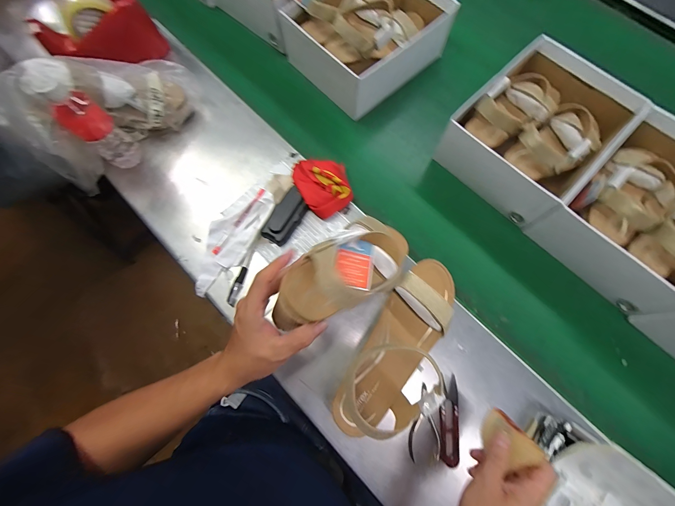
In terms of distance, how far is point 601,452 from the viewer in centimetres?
37.2

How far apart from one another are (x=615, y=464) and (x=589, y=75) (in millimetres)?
609

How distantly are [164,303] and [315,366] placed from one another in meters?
1.559

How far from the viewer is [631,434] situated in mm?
421

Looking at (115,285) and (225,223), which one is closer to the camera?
(225,223)

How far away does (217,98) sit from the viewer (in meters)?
0.591

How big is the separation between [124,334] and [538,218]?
82.54 inches

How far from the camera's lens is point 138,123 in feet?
1.776

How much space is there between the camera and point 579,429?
39.4 cm

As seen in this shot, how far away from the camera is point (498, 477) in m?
0.303

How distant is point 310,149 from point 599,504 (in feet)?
2.387

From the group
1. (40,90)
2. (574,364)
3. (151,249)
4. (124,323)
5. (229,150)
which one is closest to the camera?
(40,90)

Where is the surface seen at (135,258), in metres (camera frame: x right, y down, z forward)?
(-1.007, 0.026, 1.442)

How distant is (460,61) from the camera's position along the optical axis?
2.062ft

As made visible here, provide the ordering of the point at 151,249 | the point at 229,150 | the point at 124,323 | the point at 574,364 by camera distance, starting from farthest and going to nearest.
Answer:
the point at 124,323 → the point at 151,249 → the point at 229,150 → the point at 574,364

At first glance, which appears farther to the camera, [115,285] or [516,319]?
[115,285]

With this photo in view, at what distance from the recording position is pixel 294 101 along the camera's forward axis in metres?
0.633

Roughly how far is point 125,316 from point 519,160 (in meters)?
2.022

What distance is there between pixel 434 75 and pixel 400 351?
0.585 meters

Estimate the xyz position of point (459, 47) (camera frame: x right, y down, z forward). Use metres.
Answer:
(0.268, -0.450, 0.633)

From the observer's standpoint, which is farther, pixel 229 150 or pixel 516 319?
pixel 229 150

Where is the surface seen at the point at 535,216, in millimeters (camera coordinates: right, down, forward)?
(329, -61, 480)

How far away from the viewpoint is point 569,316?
49.1cm
